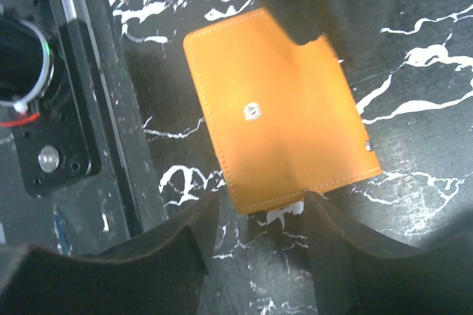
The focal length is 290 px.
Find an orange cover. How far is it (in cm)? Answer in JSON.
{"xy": [288, 132], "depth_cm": 14.8}
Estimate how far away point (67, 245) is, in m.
0.223
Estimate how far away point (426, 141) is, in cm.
15.4
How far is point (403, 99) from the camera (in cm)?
15.7
